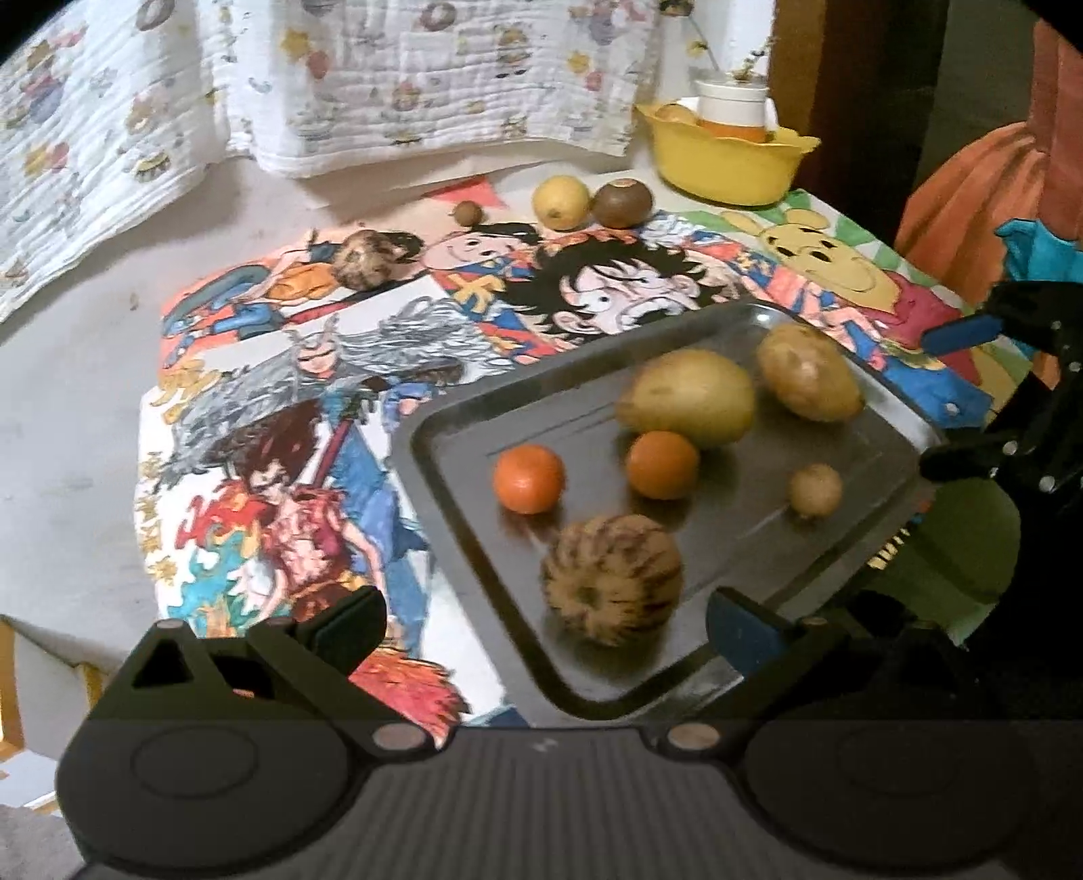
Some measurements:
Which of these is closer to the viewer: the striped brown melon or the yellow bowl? striped brown melon
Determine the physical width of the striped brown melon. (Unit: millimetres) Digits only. 52
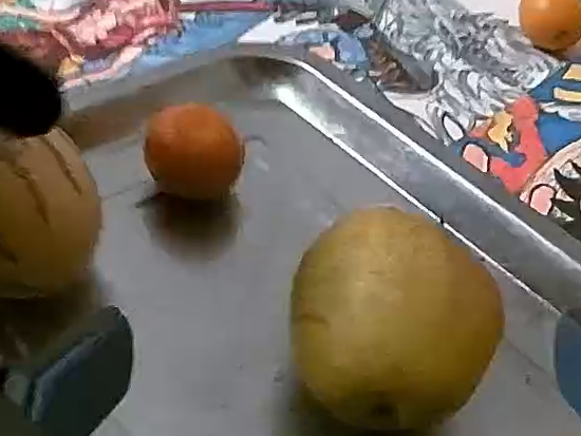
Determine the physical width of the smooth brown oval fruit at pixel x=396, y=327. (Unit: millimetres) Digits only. 56
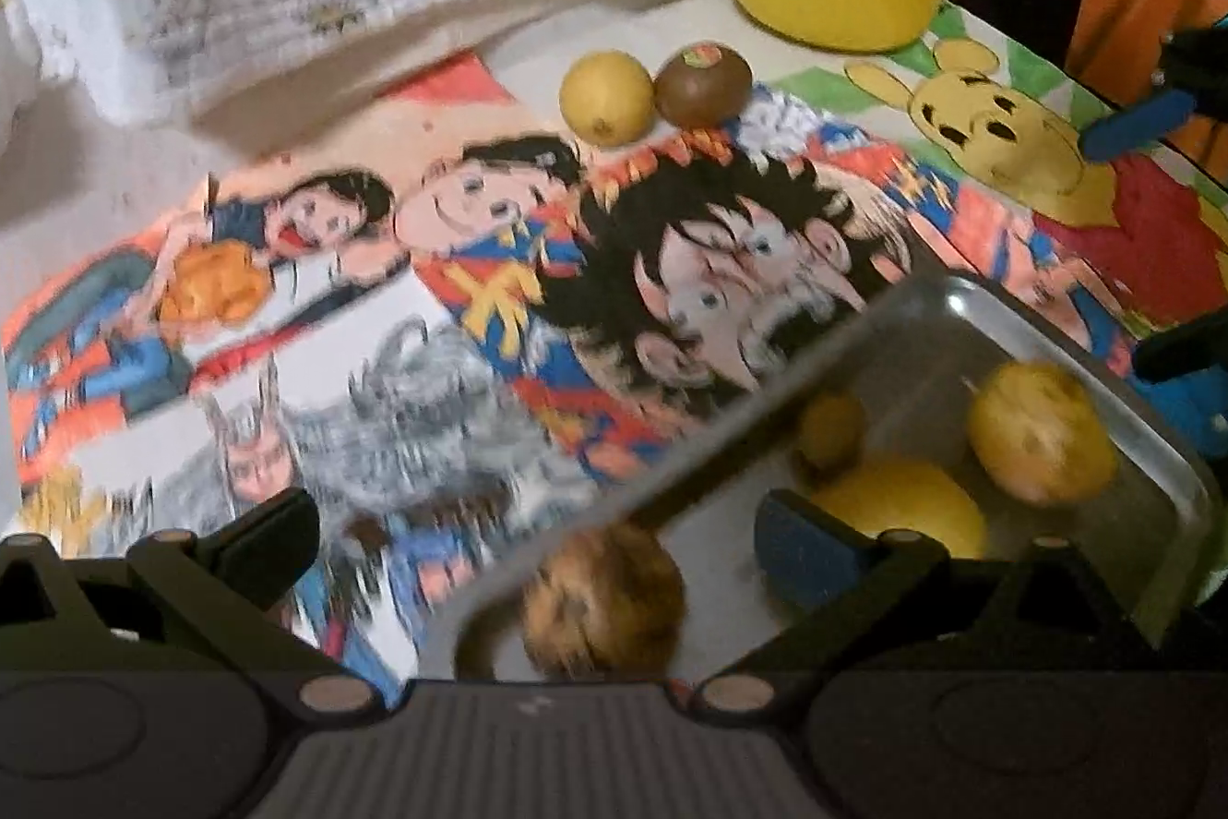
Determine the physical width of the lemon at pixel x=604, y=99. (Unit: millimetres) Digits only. 54
